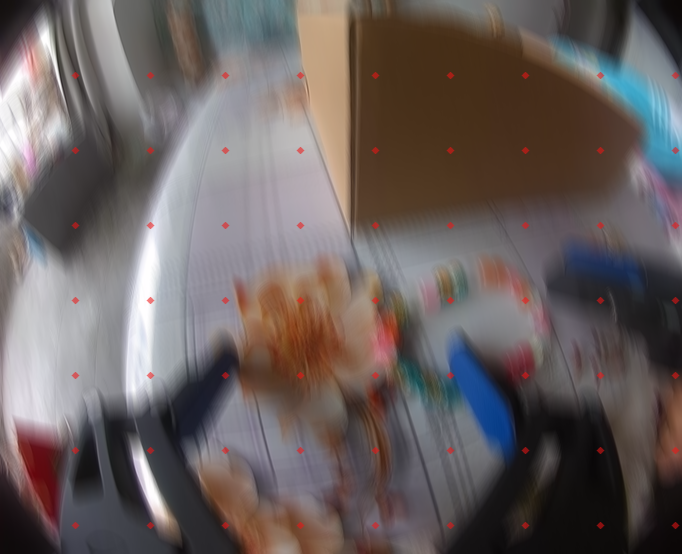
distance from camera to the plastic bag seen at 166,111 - 102.0 centimetres.
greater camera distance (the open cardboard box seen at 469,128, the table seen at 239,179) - The table.
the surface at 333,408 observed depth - 10.1 centimetres.
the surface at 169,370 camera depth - 10.5 centimetres.
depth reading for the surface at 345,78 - 7.5 centimetres.
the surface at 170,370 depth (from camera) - 10.5 centimetres.
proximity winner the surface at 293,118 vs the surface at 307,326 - The surface at 307,326.
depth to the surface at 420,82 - 7.3 centimetres.
